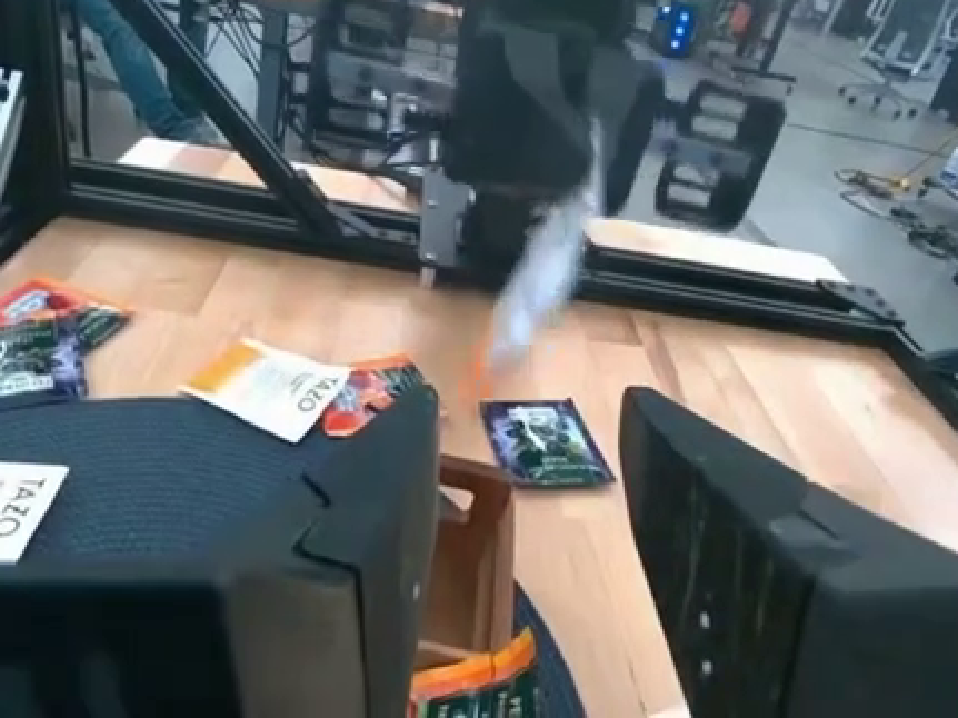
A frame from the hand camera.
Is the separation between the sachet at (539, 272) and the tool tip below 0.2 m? Yep
